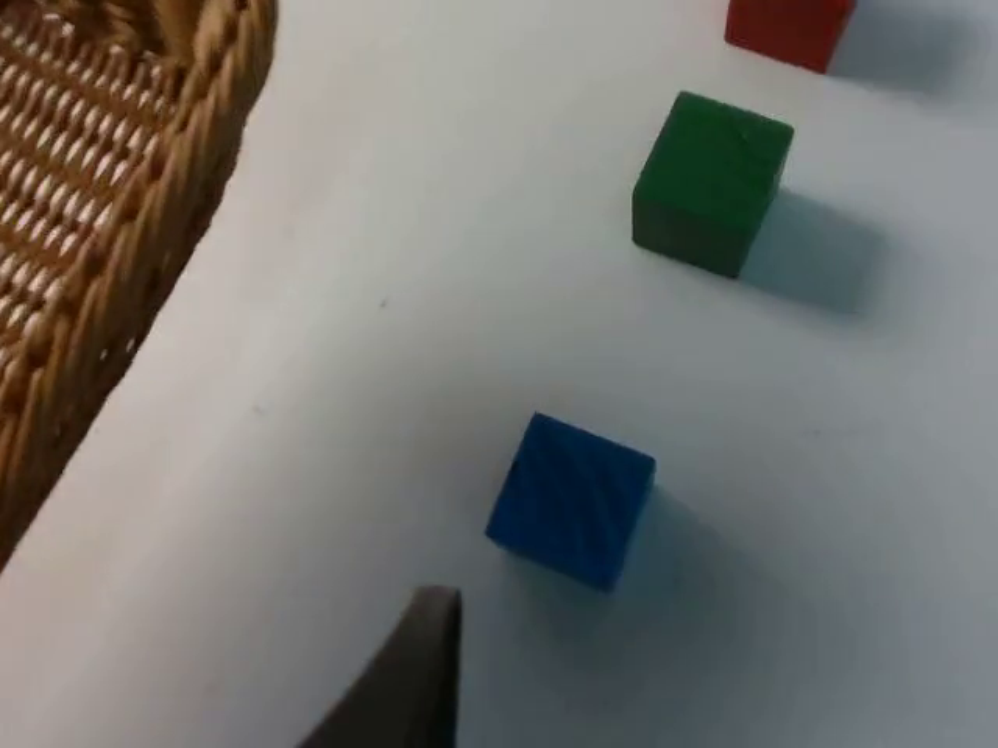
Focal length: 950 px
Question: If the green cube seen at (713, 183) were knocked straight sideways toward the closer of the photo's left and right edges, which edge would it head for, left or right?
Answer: Right.

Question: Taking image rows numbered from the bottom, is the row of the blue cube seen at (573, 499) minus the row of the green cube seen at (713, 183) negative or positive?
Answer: Negative.

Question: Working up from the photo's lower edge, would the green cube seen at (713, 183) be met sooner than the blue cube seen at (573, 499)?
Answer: No.

